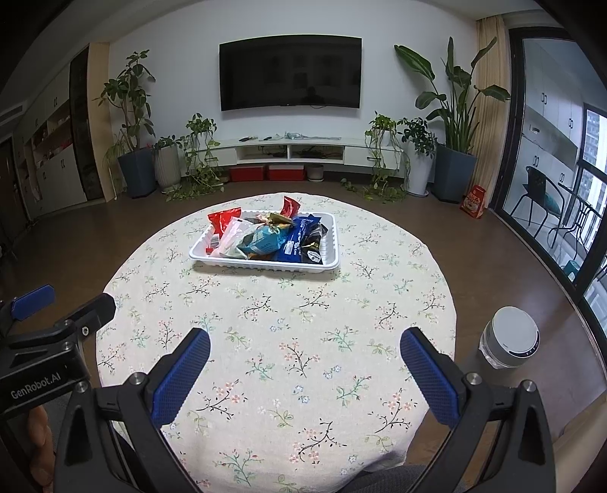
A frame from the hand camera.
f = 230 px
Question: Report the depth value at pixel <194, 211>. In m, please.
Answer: 1.71 metres

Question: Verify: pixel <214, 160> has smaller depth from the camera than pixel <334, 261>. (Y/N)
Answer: N

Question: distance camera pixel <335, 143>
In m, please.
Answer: 1.81 metres

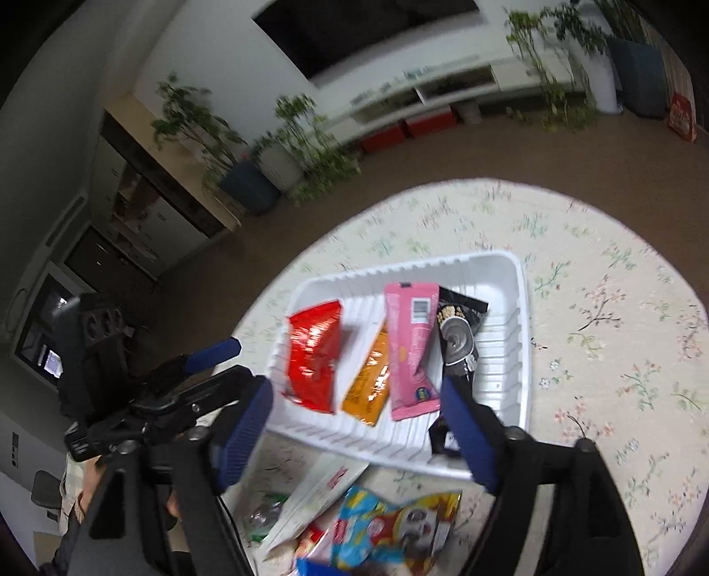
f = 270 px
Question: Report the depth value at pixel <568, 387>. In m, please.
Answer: 0.16 metres

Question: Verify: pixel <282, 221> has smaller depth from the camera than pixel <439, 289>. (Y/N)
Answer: N

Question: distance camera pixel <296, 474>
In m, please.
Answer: 0.24 metres

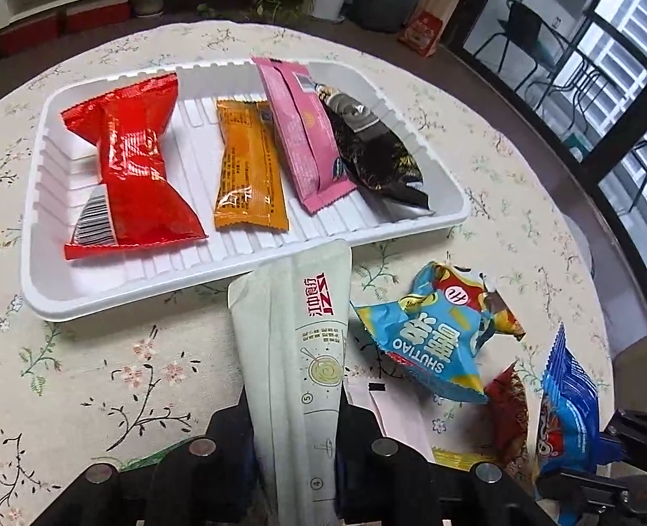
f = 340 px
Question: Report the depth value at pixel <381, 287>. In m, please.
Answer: 0.20 metres

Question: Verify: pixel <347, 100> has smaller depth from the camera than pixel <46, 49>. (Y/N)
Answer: Y

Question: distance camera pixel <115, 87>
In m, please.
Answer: 0.20 metres

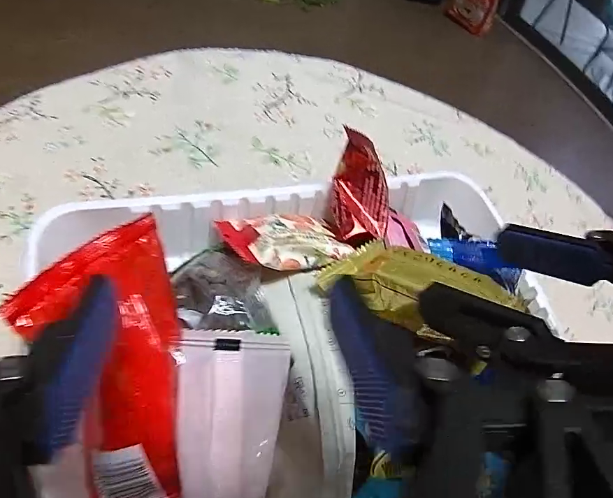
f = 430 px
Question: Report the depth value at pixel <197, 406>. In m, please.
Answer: 0.14 metres

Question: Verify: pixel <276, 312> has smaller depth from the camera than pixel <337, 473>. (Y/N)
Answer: N

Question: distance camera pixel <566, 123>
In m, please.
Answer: 1.60 metres

